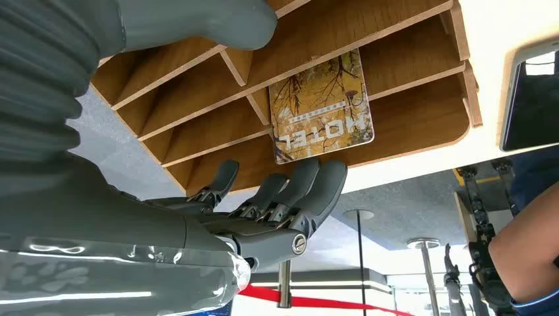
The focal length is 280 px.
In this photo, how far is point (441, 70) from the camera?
121 millimetres

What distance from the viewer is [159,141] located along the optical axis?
0.210 meters

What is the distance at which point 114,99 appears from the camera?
0.177m

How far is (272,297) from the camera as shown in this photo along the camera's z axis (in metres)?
0.959

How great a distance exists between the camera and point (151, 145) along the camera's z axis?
0.206m
